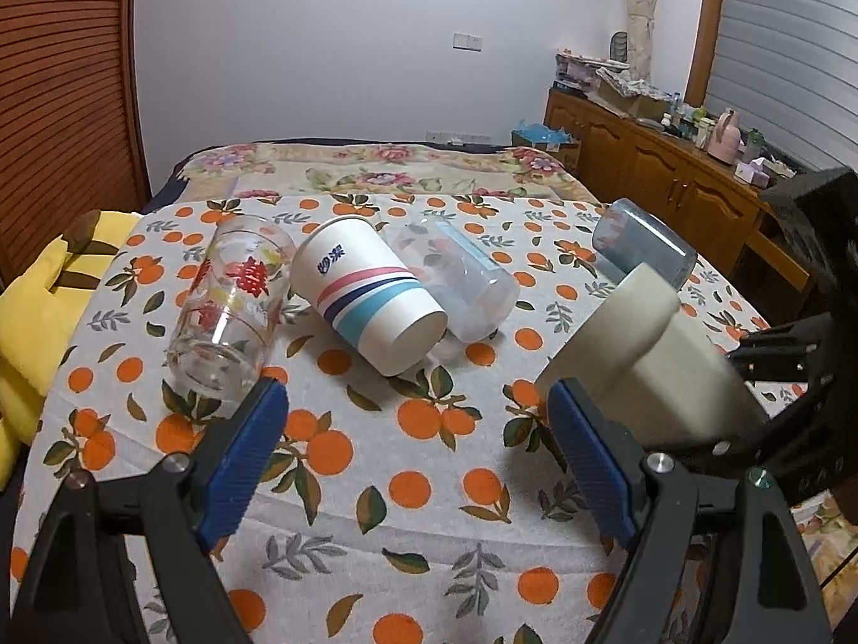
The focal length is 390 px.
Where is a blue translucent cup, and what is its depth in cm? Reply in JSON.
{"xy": [645, 251], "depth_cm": 32.2}
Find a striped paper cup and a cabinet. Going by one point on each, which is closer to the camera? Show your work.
Striped paper cup: at (369, 295), depth: about 20.9 cm
Cabinet: at (676, 181), depth: about 135.5 cm
Compare the depths: 20.9 < 135.5
Answer: striped paper cup
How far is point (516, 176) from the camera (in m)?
1.33
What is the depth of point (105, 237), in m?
0.43
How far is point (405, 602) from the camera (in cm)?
12.4
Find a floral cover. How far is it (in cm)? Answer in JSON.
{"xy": [373, 171], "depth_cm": 118.5}
